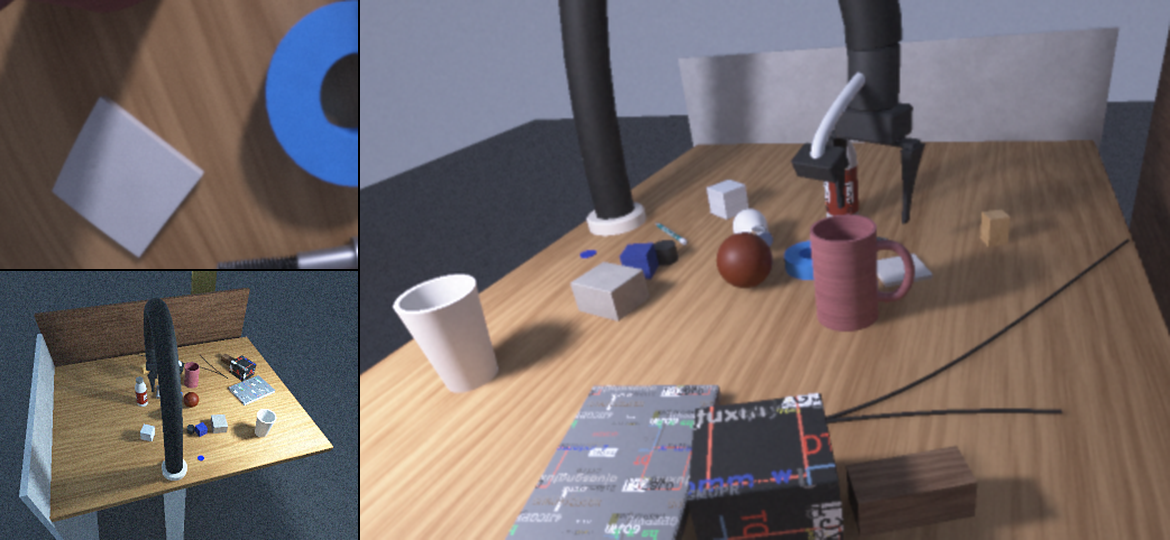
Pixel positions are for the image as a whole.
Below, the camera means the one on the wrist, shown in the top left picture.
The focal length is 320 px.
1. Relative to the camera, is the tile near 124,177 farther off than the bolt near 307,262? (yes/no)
Yes
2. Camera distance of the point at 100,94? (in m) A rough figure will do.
Close to 0.14 m.
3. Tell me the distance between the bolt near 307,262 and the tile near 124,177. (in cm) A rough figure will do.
Straight line: 9 cm.
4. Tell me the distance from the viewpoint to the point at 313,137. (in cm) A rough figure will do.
Roughly 11 cm from the viewpoint.
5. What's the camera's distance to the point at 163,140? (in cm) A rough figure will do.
Somewhere near 14 cm.
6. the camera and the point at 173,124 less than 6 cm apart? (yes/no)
No
